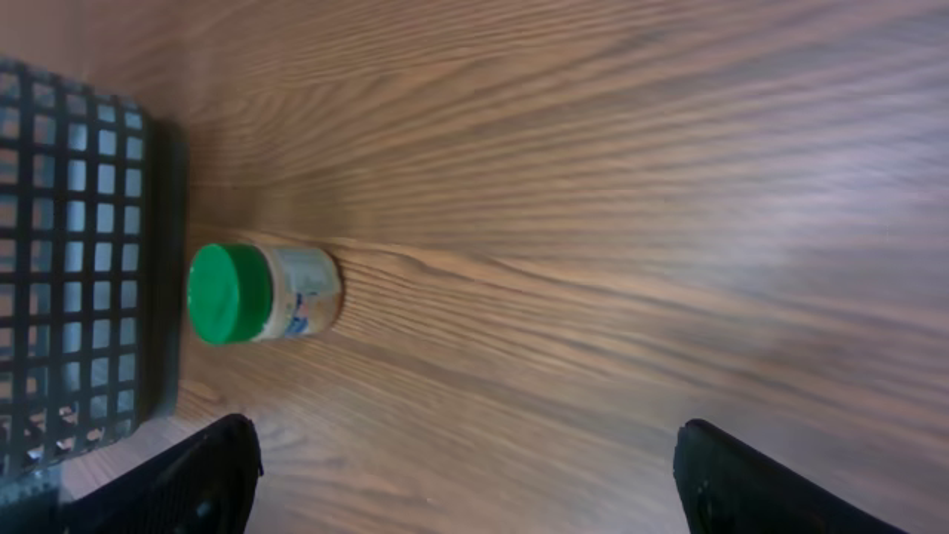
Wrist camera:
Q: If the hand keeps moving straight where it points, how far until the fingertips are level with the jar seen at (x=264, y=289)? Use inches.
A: ~7.9 in
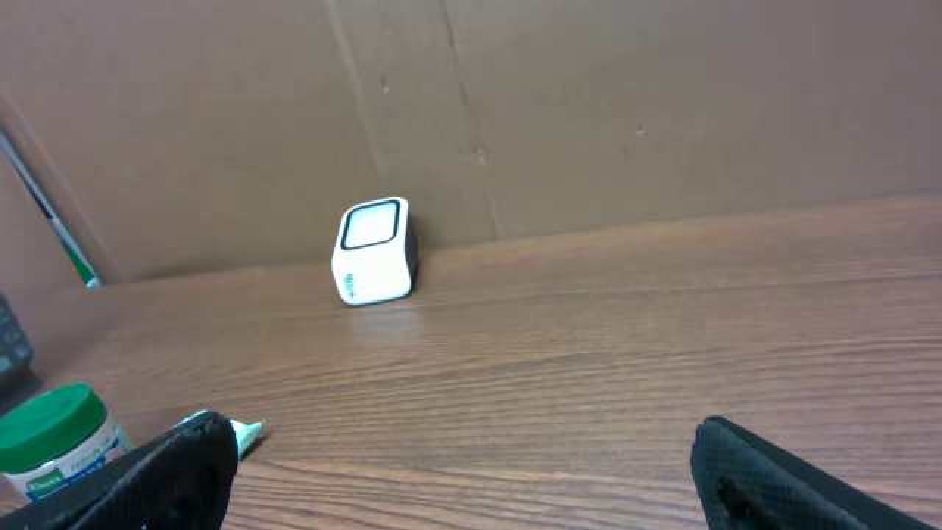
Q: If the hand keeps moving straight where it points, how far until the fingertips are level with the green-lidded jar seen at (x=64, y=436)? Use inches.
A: ~6.9 in
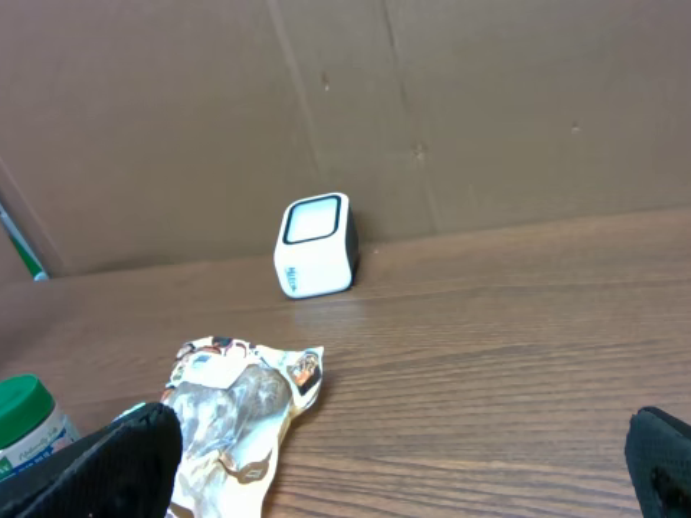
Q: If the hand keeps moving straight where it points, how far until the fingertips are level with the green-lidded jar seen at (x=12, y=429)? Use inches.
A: ~6.9 in
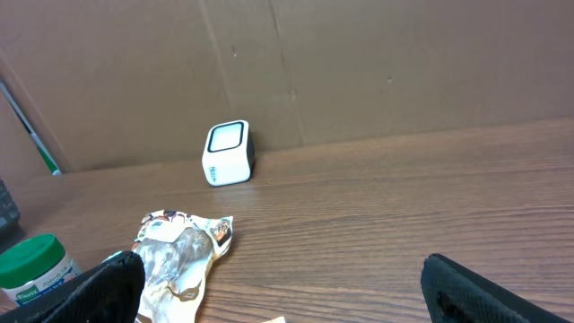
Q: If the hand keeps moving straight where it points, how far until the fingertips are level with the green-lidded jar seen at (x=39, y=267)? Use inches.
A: ~6.9 in
